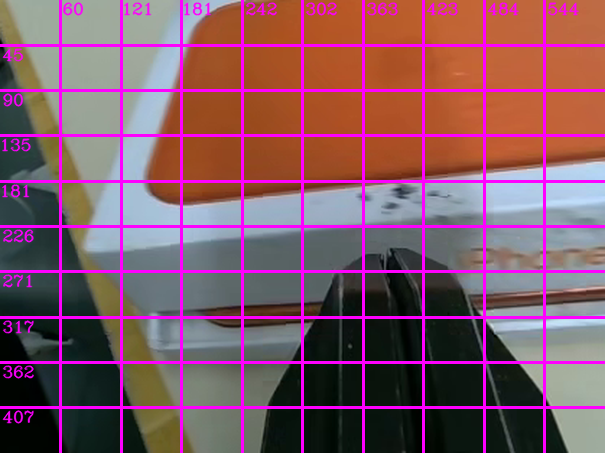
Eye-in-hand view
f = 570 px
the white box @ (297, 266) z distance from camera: 110 millimetres.
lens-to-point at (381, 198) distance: 102 millimetres.
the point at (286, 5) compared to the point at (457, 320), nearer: The point at (457, 320).
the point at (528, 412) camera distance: 61 millimetres.
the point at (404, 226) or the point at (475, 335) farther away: The point at (404, 226).
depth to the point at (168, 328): 128 millimetres.
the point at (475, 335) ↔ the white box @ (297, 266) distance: 46 millimetres.
